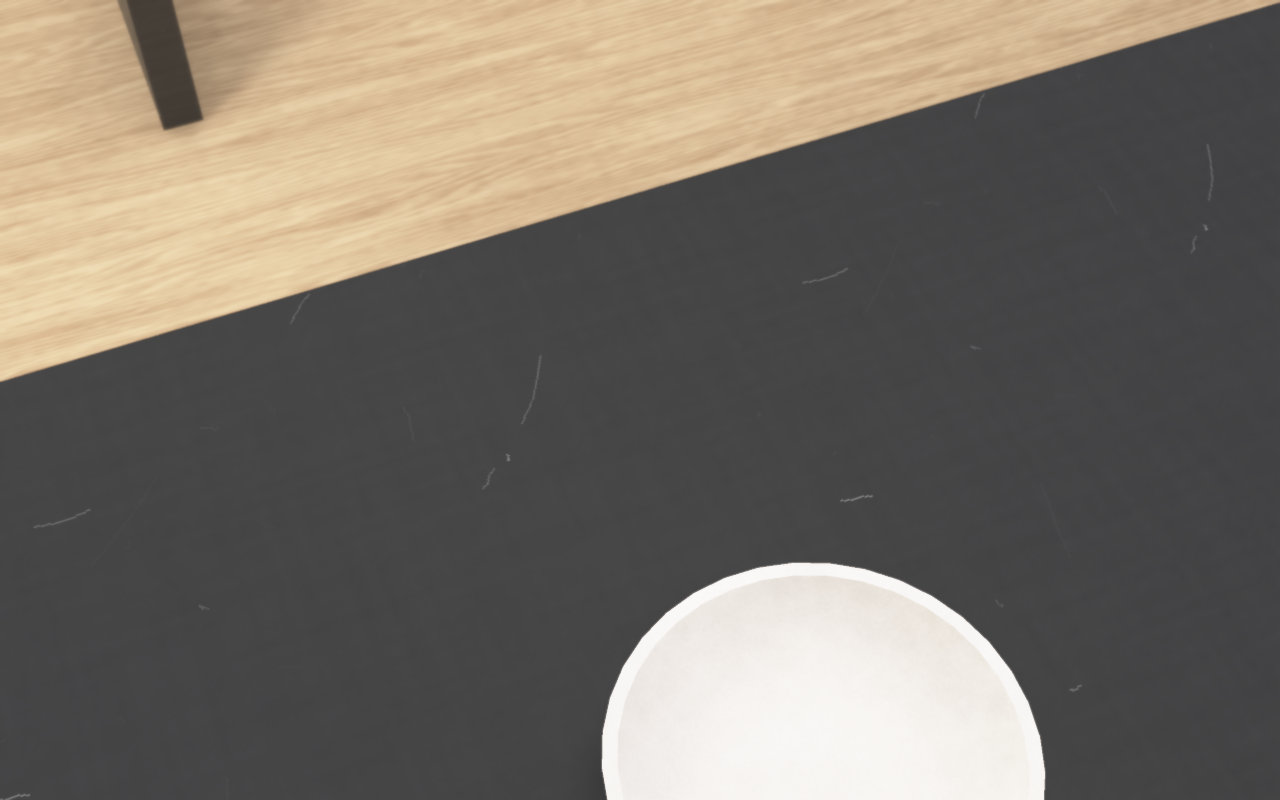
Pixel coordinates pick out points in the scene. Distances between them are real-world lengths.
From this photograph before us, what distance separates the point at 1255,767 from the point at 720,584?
0.118 m

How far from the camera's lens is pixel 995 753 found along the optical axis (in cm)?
34.8

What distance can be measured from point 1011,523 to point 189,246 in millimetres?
1094

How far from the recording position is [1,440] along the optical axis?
0.408 metres

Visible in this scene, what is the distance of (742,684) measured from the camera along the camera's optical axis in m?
0.366

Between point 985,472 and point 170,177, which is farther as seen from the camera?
point 170,177

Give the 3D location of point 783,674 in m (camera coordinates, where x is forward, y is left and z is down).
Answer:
(0.368, -0.030, 0.058)

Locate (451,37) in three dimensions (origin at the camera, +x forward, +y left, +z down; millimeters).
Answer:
(1537, 167, -322)

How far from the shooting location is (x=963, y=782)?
1.152 ft

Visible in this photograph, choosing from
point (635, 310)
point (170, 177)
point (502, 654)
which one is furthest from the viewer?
point (170, 177)

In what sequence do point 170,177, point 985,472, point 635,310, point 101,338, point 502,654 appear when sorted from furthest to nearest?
point 170,177 > point 101,338 > point 635,310 > point 985,472 > point 502,654

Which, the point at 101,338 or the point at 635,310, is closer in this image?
the point at 635,310

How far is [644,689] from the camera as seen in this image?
1.154 feet

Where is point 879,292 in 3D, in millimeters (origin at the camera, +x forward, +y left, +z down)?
(439, -61, -27)

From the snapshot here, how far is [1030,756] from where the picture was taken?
1.113 ft

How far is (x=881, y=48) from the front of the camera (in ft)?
5.039

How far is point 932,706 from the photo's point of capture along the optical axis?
0.361 metres

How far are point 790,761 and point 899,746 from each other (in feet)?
0.076

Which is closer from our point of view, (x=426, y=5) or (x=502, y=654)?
(x=502, y=654)

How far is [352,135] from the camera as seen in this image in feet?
4.798

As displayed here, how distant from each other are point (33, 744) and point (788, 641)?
0.160 meters
